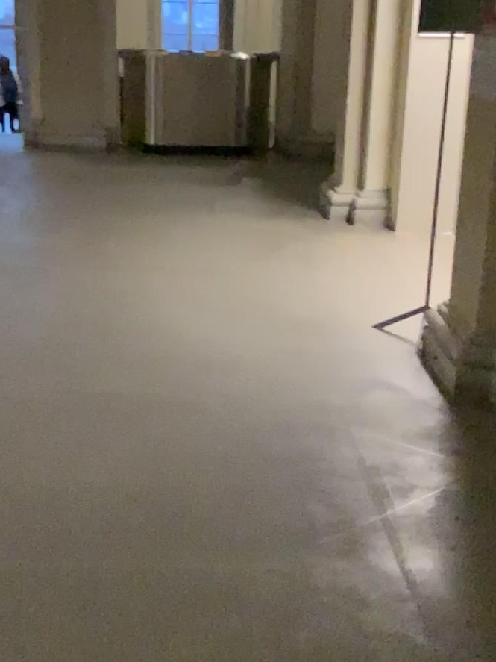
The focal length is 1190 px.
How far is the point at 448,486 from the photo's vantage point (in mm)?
3993

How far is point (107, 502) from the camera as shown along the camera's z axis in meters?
3.77

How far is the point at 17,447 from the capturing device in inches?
165

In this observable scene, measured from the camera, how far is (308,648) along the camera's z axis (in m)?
2.95

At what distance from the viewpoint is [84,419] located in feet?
14.7

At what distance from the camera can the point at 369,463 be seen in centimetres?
416
